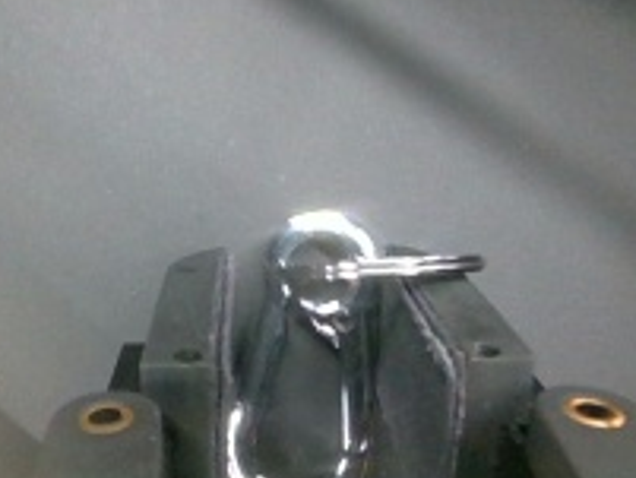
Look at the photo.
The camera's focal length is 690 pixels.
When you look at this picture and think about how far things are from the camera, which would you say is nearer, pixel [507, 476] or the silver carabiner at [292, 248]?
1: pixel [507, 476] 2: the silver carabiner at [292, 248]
1
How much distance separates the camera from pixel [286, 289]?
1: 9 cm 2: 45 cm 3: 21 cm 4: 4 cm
1
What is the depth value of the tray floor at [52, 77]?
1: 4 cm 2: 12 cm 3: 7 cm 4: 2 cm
2
